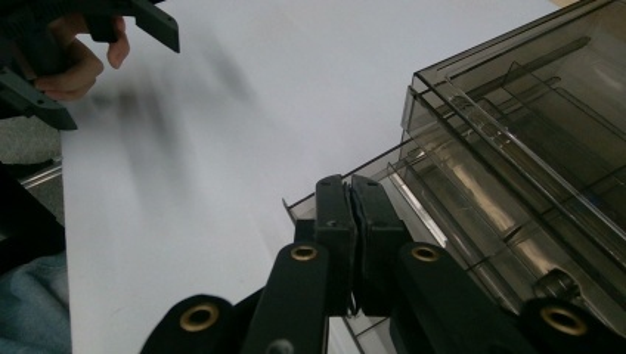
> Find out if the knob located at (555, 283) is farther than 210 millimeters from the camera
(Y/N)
N
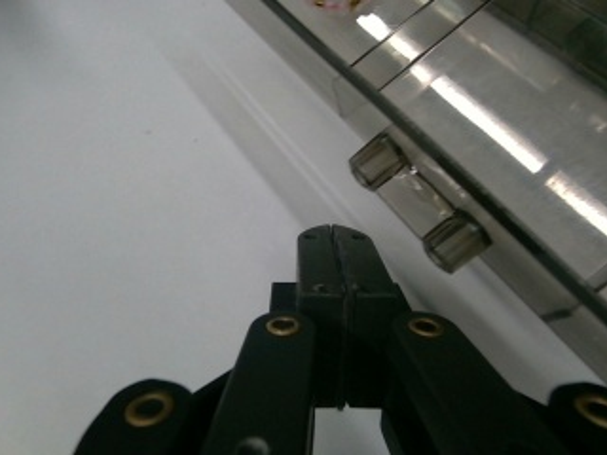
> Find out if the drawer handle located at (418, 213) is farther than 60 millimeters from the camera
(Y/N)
Y
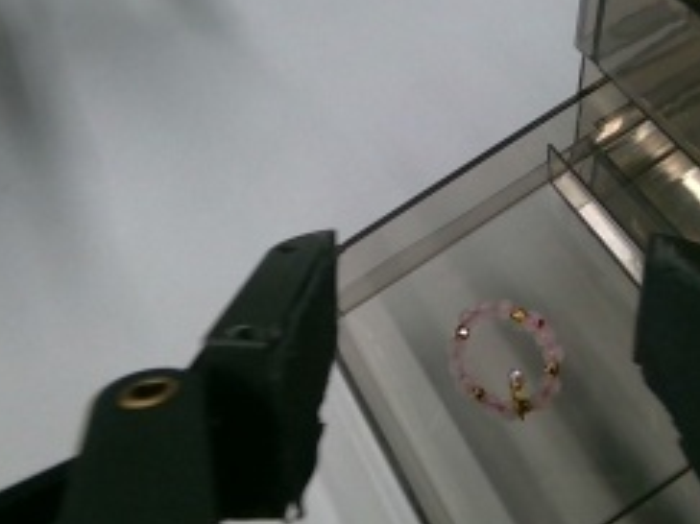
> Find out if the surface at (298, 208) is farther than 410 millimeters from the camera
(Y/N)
N
